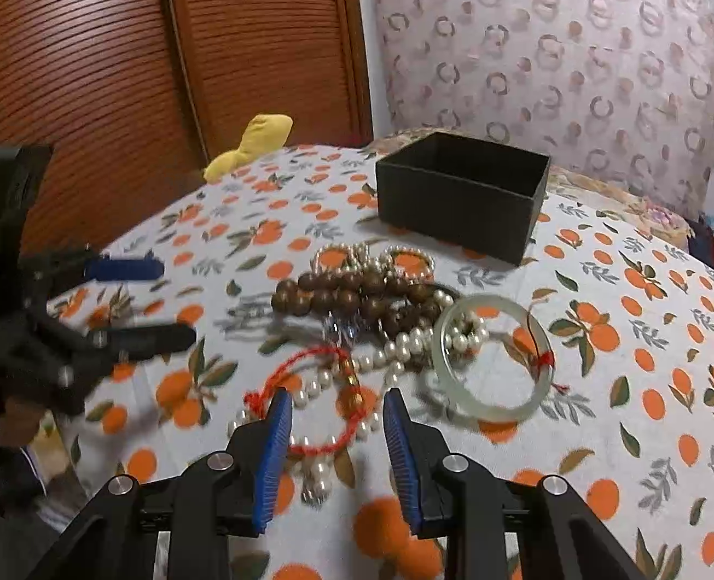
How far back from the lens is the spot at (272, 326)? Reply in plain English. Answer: It's about 209 mm away.
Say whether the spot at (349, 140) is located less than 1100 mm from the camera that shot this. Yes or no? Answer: no
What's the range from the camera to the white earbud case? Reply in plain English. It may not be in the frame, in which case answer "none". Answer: none
